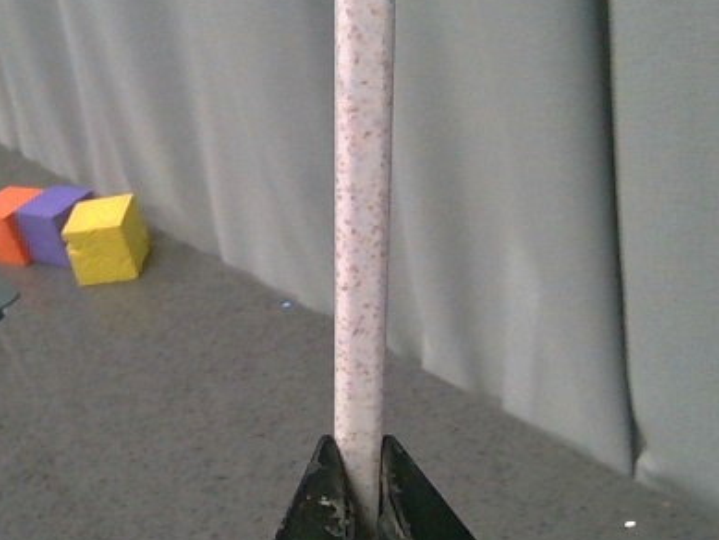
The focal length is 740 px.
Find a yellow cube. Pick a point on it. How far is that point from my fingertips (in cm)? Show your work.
Where the fingertips would meet: at (335, 459), depth ≈ 10.0 cm
Yellow cube: at (106, 237), depth ≈ 67.8 cm
Forward = object depth - fingertip depth = 67.8 - 10.0 = 57.8 cm
Right of the fingertips ≈ -16.6 cm
Down from the fingertips ≈ -7.4 cm
Straight-line distance = √(forward² + right² + down²) = √(57.8² + (-16.6)² + (-7.4)²) = 60.6 cm
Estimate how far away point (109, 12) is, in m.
0.633
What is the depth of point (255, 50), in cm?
49.3
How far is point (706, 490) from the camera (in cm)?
36.7
